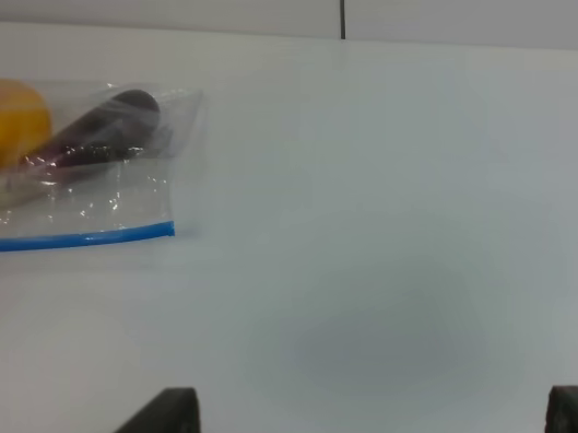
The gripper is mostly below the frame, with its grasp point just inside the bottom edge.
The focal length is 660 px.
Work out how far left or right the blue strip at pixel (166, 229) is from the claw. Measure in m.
0.130 metres to the left
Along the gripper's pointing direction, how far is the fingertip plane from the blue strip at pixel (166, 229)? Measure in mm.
376 millimetres
